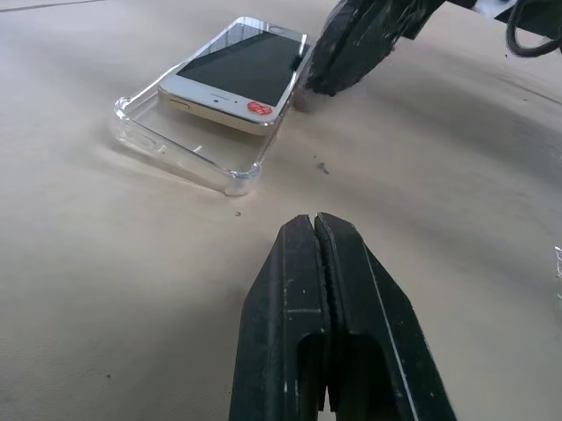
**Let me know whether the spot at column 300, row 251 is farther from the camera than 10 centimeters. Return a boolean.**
False

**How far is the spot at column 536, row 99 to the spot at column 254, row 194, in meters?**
0.264 meters

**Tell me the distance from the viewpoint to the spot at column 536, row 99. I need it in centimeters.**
27.3 centimeters

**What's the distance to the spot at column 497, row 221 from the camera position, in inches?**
5.9 inches

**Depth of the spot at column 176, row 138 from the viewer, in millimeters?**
130 millimeters

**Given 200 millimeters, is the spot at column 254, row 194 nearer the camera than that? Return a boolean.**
True

